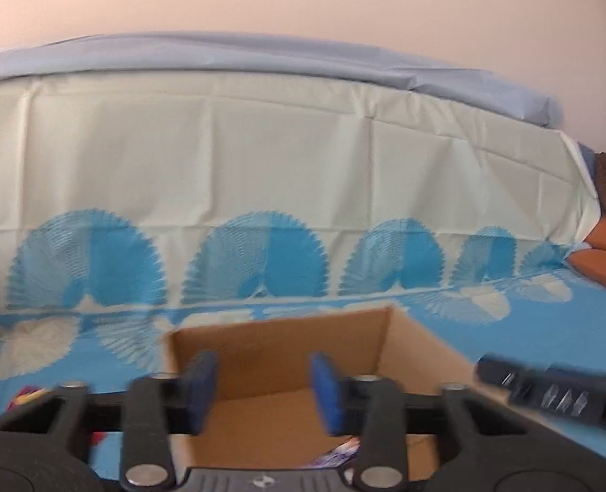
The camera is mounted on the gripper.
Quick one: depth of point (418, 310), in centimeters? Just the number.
75.9
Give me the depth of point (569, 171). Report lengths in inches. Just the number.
43.1
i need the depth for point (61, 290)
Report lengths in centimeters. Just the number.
53.3
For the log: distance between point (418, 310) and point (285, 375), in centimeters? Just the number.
39.4
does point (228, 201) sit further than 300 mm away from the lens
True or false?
true
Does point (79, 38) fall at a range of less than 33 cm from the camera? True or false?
false
